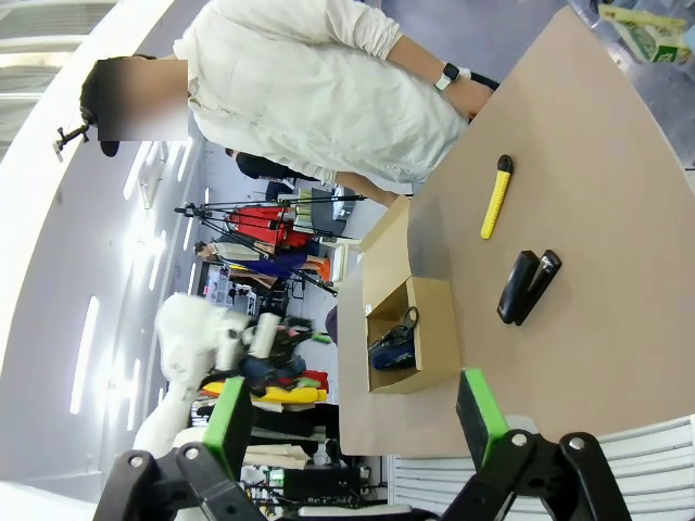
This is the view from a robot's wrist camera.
the spot at pixel (x=288, y=480) further from lens than the spot at pixel (x=226, y=366)
Return a boolean.
Answer: true
What's the distance from my viewpoint to the box at (x=434, y=326)?
Answer: About 68.9 cm.
I'd like the distance from the camera to the spot at pixel (x=123, y=164).
Answer: Looks like 355.9 cm.
Please estimate how far the box at (x=434, y=326) lies from the spot at pixel (x=544, y=80).
Answer: I'd say 46.0 cm.
